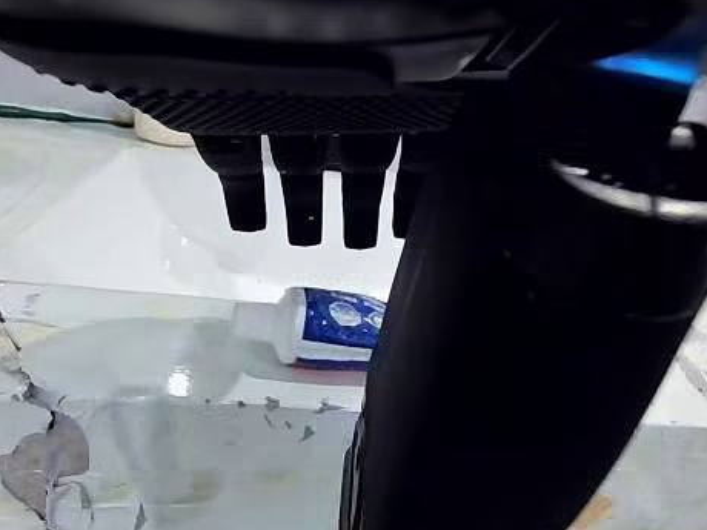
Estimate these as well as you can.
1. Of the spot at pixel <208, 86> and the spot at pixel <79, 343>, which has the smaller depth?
The spot at pixel <208, 86>.
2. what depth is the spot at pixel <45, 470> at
Depth: 17 cm.
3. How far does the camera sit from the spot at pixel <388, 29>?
Around 5 cm.
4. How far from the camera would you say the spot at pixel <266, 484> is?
Estimated at 19 cm.
